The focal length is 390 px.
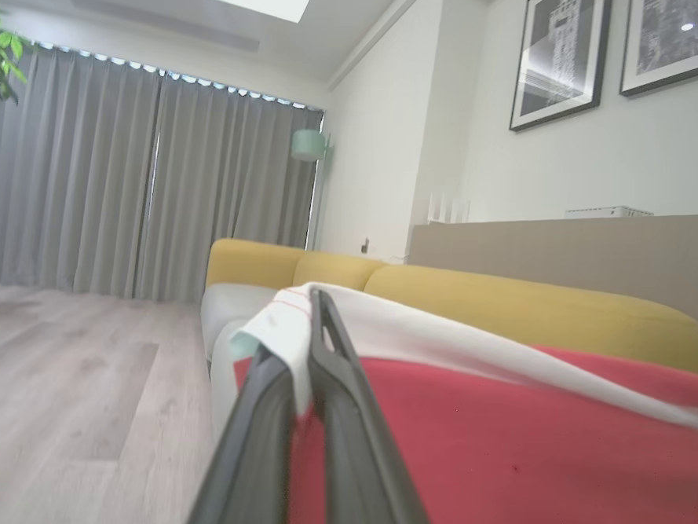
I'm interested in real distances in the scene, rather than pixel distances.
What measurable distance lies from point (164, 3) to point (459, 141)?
249.3 cm

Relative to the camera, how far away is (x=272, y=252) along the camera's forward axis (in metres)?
2.828

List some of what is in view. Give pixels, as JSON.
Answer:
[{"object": "garment", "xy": [506, 450]}]

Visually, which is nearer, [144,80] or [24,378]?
[24,378]

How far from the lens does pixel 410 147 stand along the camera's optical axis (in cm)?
220.1

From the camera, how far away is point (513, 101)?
1841 millimetres

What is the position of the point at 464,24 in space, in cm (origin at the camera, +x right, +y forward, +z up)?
(61.7, 215.2, 127.6)

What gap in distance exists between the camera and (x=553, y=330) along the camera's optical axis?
2.816 ft

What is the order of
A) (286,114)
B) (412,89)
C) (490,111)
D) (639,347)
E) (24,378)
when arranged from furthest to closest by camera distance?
(286,114), (412,89), (490,111), (24,378), (639,347)

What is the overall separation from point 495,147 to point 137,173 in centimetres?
284.2

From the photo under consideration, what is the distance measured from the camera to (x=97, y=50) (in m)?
3.004

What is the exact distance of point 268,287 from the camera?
2.765 metres

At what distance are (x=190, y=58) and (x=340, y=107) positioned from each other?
1.411 m

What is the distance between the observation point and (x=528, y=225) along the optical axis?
1.321 meters

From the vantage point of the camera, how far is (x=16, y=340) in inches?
66.70

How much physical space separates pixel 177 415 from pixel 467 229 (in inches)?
51.92

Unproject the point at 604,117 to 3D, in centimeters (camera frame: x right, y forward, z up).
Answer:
(89.2, 143.9, 50.6)

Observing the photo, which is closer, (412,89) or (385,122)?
(412,89)
